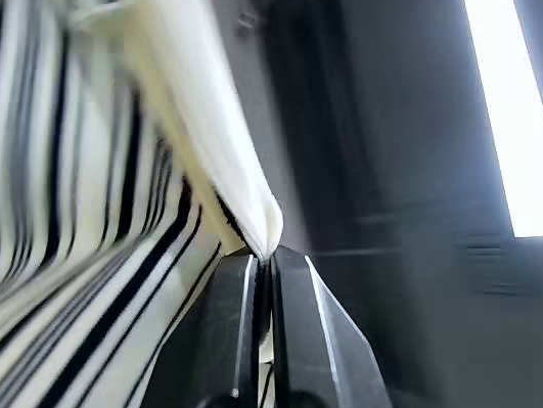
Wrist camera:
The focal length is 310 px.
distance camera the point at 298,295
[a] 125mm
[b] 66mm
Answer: b
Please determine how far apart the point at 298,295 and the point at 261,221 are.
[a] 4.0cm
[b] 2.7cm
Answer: b
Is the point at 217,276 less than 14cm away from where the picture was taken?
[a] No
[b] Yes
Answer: b
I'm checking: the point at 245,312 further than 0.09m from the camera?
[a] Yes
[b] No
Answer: b
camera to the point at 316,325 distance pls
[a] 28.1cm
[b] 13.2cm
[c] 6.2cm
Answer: c
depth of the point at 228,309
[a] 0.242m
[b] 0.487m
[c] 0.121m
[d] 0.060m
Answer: d
